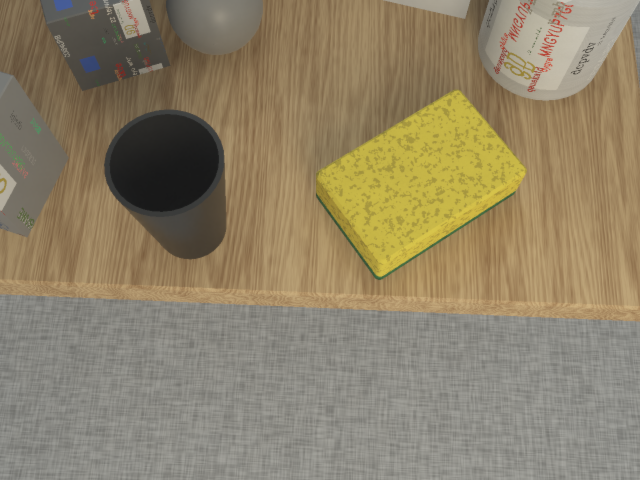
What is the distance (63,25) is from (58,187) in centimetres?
10.7

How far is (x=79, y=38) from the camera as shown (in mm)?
489

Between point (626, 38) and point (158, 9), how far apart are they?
0.35 meters

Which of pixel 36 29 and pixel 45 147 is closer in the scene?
pixel 45 147

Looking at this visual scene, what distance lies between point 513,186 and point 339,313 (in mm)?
711

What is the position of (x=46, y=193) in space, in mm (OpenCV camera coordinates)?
(-182, -31, 505)

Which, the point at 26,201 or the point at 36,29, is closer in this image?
the point at 26,201

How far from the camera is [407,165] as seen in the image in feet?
1.57

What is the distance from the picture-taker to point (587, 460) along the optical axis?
1097 millimetres

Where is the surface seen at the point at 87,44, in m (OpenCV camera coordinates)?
(-0.153, -0.128, 0.497)

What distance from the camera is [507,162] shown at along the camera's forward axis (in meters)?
0.48

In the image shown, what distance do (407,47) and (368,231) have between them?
166mm

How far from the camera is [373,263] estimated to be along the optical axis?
470 millimetres

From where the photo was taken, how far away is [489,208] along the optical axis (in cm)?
50.0

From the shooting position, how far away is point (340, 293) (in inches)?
19.08

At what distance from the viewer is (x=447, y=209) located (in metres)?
0.47

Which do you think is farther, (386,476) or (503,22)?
(386,476)

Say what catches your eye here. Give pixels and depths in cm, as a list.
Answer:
- sponge [418, 183]: 47.5 cm
